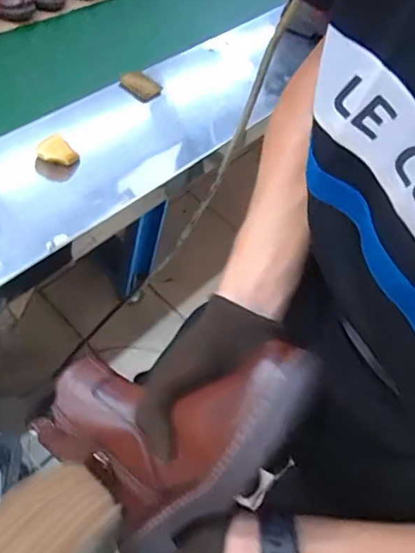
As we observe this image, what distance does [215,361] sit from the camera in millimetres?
370

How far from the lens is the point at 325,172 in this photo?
328 millimetres

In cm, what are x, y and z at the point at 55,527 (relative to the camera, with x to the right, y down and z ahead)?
(-10.3, 16.1, 31.1)

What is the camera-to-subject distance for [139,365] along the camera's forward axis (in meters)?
1.33

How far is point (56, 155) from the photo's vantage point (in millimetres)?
677

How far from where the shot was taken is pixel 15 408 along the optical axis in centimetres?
119.7

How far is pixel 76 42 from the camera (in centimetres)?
99.9

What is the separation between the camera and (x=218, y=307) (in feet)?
1.26

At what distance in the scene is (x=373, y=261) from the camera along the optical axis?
326 millimetres

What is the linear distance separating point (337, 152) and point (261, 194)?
9.3 centimetres

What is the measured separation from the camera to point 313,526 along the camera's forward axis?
14.52 inches

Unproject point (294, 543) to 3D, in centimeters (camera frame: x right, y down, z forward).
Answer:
(5.1, 17.6, 35.4)

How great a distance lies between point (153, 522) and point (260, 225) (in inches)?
9.72

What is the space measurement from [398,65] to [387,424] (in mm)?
258

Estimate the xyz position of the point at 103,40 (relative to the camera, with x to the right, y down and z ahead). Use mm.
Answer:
(-250, -554, 1044)
